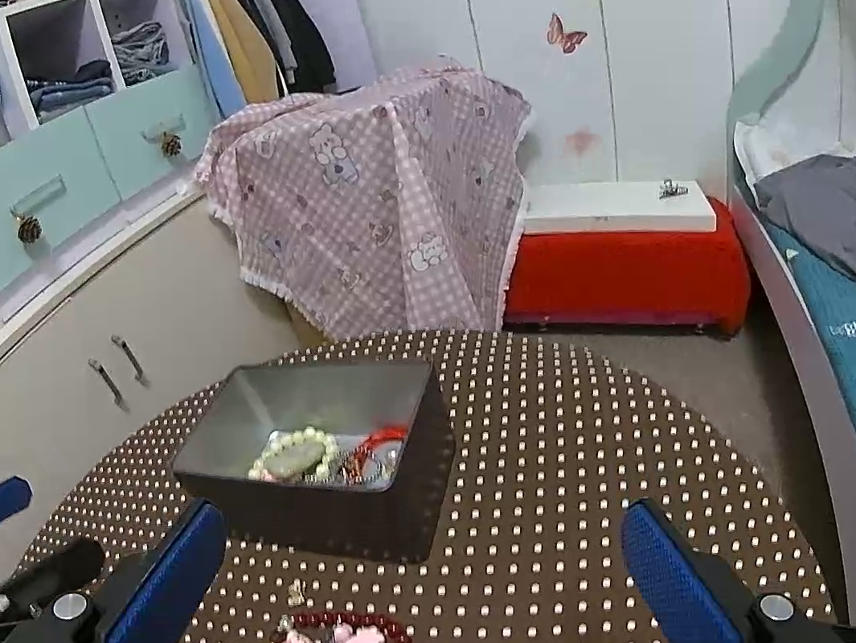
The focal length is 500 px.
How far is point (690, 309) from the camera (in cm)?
127.3
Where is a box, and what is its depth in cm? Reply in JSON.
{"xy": [389, 521], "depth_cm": 22.9}
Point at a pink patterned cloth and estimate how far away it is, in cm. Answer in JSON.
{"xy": [371, 205], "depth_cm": 95.0}
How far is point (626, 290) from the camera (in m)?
1.304
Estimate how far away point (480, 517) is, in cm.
26.7
